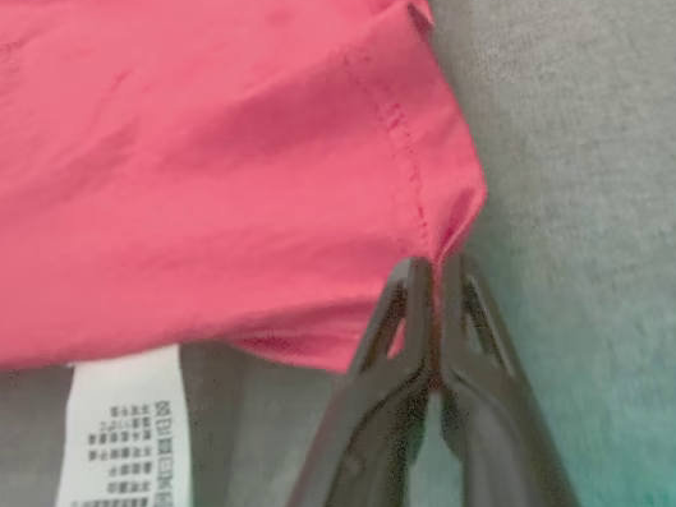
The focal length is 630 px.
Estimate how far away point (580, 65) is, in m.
0.16
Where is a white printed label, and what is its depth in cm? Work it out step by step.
Location: (124, 476)
Edge pixels: (66, 444), (190, 440)
Span in pixels = sqrt((190 - 66)^2 + (444 - 440)^2) = 124 px
Actual span: about 2.3 cm
Distance from the camera = focal length * actual span / span in pixels = 630 * 2.3 / 124 = 11.7 cm
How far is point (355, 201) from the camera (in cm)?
14.1
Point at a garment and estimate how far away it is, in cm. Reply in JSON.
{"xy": [129, 160], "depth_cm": 17.9}
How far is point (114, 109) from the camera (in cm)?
19.3
